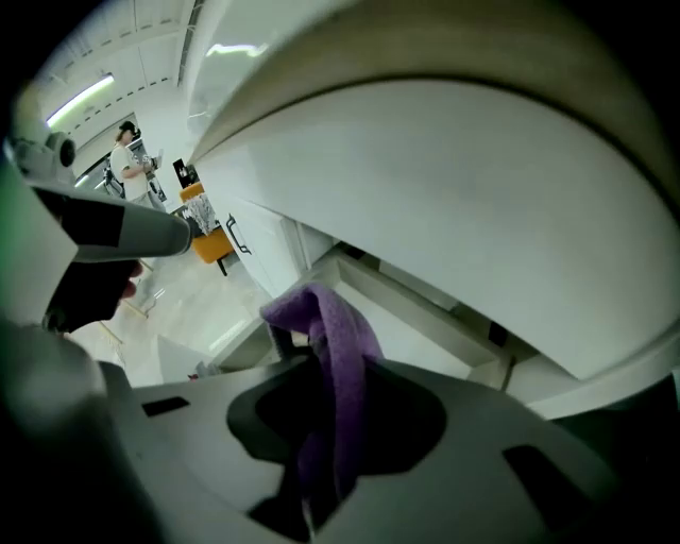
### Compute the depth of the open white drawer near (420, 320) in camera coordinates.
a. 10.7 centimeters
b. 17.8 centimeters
b.

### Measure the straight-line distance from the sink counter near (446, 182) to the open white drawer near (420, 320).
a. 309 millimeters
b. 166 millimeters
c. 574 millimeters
b.

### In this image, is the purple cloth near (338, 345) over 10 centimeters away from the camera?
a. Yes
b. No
b.

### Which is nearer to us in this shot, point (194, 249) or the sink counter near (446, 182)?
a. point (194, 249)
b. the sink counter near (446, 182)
b.

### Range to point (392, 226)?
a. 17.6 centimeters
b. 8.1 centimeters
b.

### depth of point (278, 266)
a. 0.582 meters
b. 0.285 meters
b.

